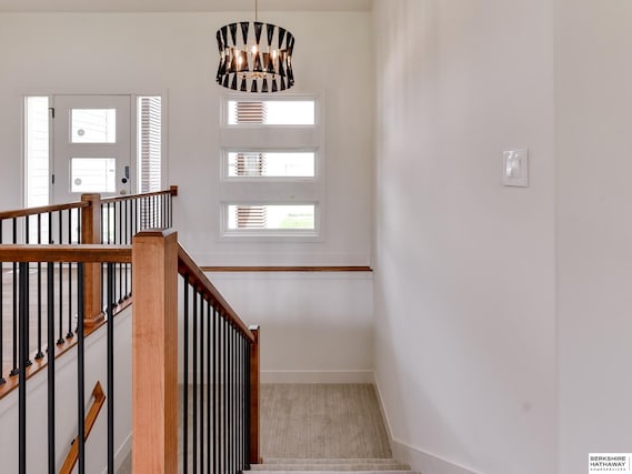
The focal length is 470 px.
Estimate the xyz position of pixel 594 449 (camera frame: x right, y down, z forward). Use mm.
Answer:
(733, 558, 1243)

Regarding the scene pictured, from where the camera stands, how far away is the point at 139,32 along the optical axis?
518 cm

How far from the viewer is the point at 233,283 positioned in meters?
5.25

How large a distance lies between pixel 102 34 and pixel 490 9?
4.84 m

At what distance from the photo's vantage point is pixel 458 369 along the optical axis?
6.74 ft

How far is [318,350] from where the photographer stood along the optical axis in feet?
17.2

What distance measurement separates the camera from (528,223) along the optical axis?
1.39 metres

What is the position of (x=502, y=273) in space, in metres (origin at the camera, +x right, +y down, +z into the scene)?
(0.62, 0.12, 1.58)

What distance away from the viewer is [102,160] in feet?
17.3

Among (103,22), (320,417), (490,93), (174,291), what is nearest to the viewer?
(174,291)

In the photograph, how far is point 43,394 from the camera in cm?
261

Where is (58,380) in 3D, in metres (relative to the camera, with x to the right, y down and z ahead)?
(-1.51, 0.84, 2.75)

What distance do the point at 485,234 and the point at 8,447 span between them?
244 cm

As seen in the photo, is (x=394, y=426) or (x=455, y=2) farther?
(x=394, y=426)

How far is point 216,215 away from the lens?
5259 millimetres

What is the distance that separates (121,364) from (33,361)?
1185 mm

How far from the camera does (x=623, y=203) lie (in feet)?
4.01

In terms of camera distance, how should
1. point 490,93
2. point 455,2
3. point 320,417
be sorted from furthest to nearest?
point 320,417 > point 455,2 > point 490,93

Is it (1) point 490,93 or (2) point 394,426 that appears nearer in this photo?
(1) point 490,93

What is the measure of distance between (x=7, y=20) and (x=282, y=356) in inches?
189

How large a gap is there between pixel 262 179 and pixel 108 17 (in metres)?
2.46

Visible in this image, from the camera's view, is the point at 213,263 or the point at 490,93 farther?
the point at 213,263

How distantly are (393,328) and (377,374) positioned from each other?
135cm
